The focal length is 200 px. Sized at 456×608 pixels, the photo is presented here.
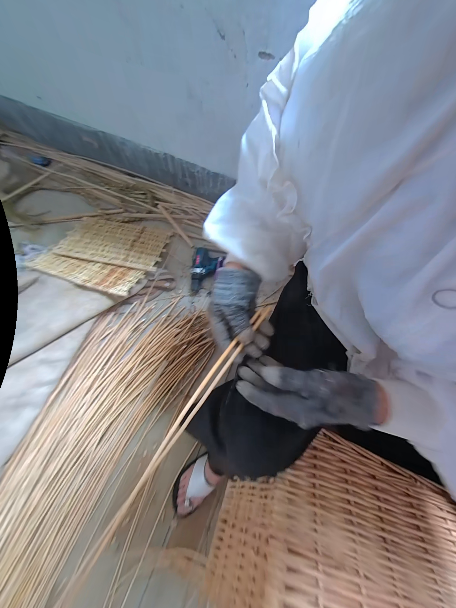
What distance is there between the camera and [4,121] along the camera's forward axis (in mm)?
969

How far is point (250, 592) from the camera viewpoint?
257mm

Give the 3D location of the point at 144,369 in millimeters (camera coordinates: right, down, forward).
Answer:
(-282, 222, 671)

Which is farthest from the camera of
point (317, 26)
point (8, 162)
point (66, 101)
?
point (8, 162)

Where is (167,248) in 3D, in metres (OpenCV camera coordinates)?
(-0.254, -0.234, 0.836)

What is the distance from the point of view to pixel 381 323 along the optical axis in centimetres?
22.4

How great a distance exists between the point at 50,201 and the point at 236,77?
3.116 feet

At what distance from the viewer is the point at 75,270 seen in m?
0.721

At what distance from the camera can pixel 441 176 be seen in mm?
130

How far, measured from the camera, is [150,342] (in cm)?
71.8

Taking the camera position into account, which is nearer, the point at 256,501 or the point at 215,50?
the point at 256,501

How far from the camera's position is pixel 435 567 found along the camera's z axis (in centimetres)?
28.9

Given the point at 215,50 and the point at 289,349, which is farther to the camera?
the point at 215,50

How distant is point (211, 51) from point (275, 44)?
14.6 cm

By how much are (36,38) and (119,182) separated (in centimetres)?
40.9

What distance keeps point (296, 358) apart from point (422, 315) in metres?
0.175

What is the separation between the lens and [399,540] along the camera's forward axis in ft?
0.976

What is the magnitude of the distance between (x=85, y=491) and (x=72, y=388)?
1.014 feet

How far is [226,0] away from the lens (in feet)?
1.257

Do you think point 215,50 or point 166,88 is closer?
point 215,50

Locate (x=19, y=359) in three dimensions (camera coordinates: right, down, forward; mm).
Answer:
(-637, 170, 607)

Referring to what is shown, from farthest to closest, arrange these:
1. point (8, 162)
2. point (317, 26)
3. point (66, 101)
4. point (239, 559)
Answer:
point (8, 162)
point (66, 101)
point (239, 559)
point (317, 26)

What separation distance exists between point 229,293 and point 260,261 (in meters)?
0.063
